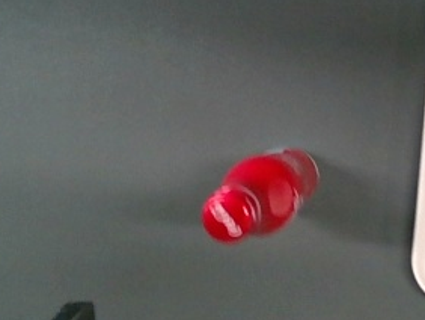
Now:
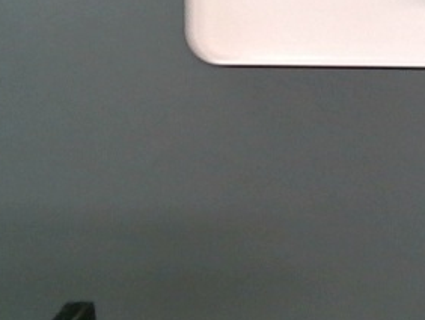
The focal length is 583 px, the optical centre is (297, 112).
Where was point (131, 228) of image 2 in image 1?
out of view
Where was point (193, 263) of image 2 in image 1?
out of view
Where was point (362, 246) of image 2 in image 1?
out of view
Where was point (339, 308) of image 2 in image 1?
out of view
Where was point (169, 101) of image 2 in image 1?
out of view
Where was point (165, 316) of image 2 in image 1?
out of view
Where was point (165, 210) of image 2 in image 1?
out of view
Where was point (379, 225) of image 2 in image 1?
out of view
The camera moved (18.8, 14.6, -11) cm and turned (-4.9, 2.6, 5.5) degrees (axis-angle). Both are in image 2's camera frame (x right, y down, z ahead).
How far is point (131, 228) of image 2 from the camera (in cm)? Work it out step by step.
Same point in image 1: out of view, so can't triangulate
Depth by eye ≈ 60.9 cm
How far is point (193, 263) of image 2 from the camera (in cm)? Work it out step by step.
Same point in image 1: out of view, so can't triangulate
Depth by eye ≈ 60.9 cm
